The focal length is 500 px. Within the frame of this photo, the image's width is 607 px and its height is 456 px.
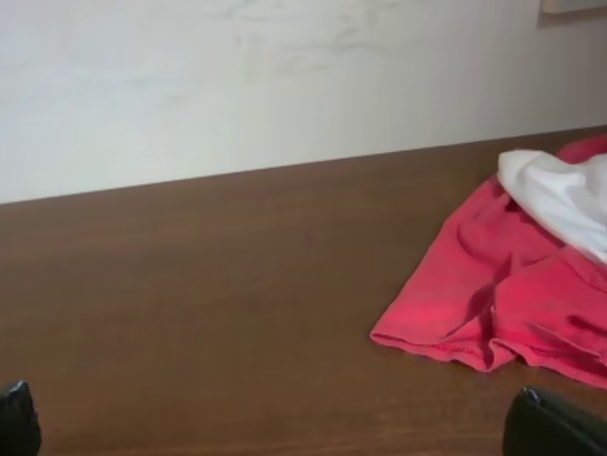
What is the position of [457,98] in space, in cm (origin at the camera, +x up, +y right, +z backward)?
(15.6, 18.5, -61.8)

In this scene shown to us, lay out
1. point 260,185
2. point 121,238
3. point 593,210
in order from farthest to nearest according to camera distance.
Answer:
point 260,185 → point 121,238 → point 593,210

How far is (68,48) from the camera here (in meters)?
0.538

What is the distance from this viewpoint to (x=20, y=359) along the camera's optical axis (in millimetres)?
367

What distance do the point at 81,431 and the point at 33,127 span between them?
41.0 centimetres

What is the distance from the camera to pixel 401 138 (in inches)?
25.02

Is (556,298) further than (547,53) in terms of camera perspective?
No

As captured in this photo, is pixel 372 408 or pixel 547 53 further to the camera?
pixel 547 53

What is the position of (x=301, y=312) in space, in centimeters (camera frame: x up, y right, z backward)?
(-6.5, -0.2, -38.8)

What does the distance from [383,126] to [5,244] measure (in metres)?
0.456

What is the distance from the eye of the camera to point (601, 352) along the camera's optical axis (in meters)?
0.315

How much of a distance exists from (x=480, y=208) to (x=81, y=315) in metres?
0.375

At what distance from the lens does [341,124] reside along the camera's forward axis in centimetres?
61.7

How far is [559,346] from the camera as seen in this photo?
1.061ft

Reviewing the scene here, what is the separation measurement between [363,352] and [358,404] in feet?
0.141

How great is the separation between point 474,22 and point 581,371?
16.34 inches

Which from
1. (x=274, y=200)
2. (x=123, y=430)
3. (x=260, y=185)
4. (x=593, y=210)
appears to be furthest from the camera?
(x=260, y=185)

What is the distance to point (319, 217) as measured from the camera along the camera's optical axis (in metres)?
0.513

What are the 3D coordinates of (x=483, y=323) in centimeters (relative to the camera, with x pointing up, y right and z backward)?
(-6.5, 12.2, -35.0)

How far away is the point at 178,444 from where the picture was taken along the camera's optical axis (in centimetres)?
29.3

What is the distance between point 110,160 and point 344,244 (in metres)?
0.325

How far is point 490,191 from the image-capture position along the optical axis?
519mm
